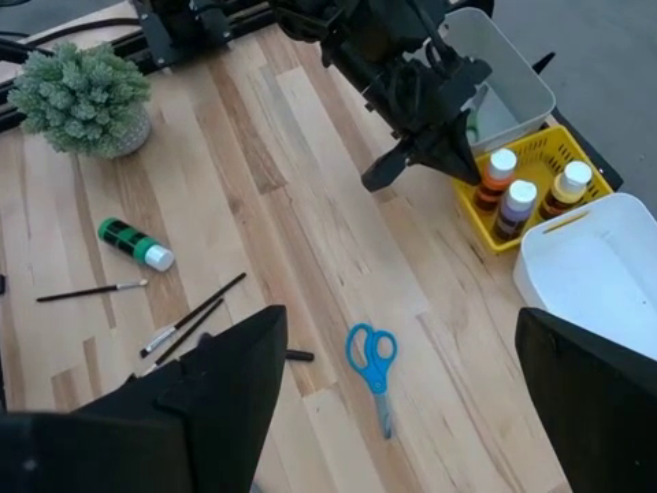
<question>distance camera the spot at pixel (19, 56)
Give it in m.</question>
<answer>0.633 m.</answer>
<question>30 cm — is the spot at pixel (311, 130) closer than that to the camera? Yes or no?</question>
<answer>No.</answer>
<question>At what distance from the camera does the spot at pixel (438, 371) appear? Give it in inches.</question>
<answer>18.9 in.</answer>
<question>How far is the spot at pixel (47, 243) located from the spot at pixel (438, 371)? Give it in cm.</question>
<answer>53.3 cm.</answer>
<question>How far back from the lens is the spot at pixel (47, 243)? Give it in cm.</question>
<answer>61.7 cm.</answer>
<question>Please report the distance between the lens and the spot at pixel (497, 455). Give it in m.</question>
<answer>0.438 m.</answer>
